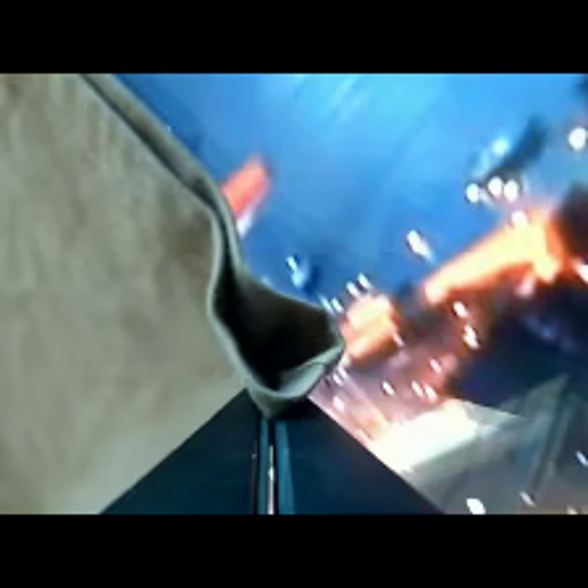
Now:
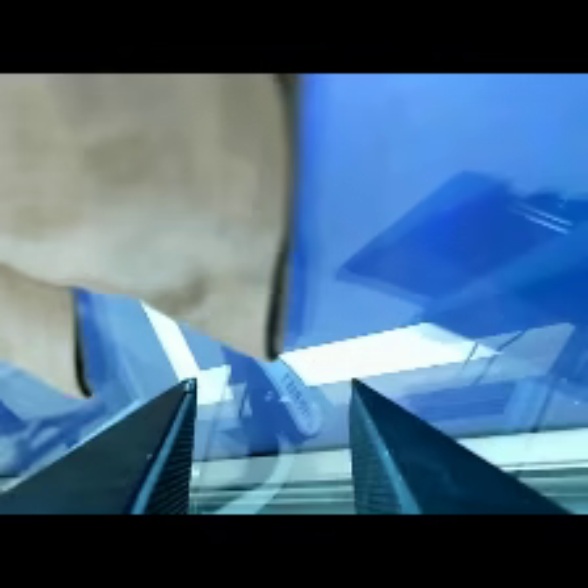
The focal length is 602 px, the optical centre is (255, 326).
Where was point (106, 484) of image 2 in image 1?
on the gripper
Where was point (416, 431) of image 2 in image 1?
on the gripper
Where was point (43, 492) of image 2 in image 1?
on the gripper
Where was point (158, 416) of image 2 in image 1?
on the gripper
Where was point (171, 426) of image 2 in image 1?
on the gripper
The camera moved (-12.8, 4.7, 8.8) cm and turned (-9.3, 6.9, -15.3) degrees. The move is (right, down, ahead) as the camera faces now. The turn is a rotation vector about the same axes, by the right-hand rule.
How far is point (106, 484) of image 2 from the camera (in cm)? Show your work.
Same point in image 1: it moves with the camera, so can't triangulate
Depth by eye: about 10.5 cm
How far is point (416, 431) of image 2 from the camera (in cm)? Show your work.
Same point in image 1: it moves with the camera, so can't triangulate
Depth by eye: about 13.1 cm
